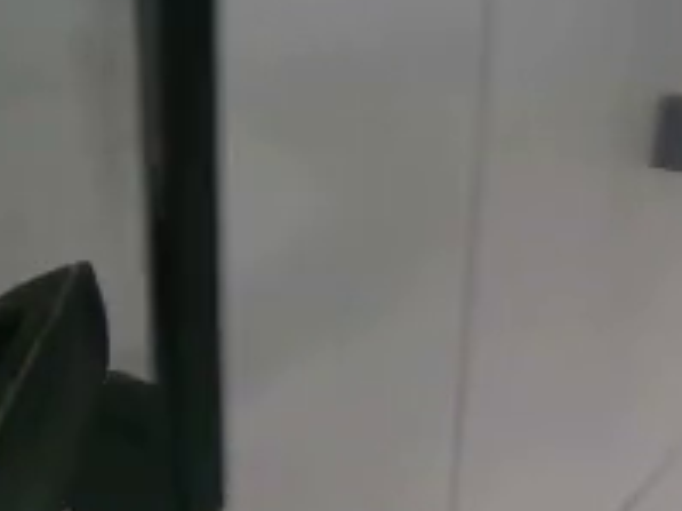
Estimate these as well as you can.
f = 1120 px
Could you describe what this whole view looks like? The view is a blurry, dim close-up dominated by plain pale grey surfaces with thin seam lines. A dark vertical band runs down the left part of the picture, and a dark pointed shape rises from the lower left corner. A small dark grey block shape sits at the right edge.
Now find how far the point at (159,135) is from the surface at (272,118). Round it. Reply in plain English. About 5 cm.
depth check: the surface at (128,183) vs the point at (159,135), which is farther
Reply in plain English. The surface at (128,183) is further away.
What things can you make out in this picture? I can make out pale grey panels with thin seams, a dark vertical band, a dark pointed shape in the lower left, and a small dark grey shape at the right edge.
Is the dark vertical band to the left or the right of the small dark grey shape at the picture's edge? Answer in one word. Left
